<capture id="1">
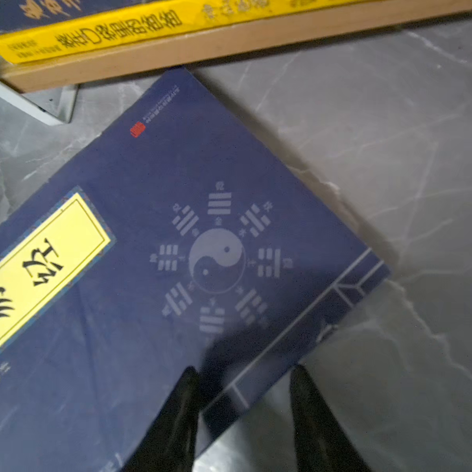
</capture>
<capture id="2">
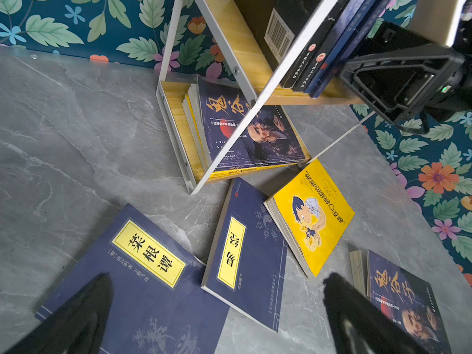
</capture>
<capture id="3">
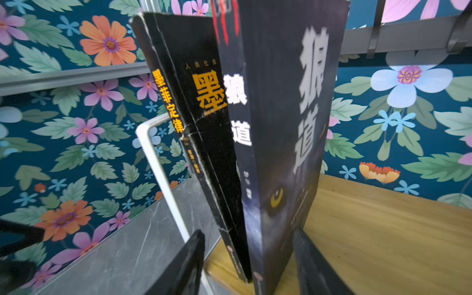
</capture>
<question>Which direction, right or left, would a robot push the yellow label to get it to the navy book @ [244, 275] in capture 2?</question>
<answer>Right.</answer>
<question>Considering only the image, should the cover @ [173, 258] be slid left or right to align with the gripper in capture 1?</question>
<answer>Right.</answer>
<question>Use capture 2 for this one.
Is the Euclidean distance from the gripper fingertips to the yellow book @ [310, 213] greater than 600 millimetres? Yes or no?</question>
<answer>No.</answer>
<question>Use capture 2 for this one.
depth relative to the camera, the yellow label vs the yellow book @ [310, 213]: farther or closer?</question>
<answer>Closer.</answer>
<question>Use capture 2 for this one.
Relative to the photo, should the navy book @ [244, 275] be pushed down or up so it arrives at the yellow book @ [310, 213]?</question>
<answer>Up.</answer>
